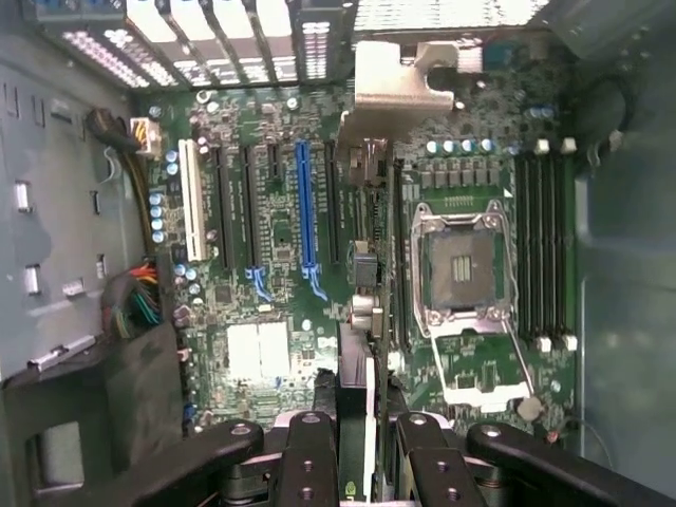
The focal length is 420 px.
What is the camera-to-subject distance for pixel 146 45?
0.751 feet

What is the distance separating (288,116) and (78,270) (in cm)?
17.5

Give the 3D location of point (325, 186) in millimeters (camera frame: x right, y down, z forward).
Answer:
(-9, -54, 310)

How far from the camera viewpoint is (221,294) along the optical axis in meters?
0.32

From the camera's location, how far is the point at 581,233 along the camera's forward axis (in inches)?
12.50

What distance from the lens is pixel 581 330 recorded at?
32.0 centimetres

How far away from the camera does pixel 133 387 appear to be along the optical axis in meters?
0.23

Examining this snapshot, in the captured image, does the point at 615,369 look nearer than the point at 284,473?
No

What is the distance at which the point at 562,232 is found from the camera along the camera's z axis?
1.044 ft

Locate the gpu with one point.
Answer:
[369,275]

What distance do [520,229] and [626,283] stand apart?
0.08 meters

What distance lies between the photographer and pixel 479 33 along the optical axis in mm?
277

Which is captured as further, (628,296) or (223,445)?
(628,296)

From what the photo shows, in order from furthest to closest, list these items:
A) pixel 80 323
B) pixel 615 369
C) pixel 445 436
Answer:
pixel 615 369 → pixel 80 323 → pixel 445 436

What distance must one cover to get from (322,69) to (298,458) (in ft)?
0.84

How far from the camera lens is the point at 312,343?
0.32 meters

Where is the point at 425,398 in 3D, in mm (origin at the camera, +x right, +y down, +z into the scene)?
(69, 110, 326)

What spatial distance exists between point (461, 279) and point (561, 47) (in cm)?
18.2
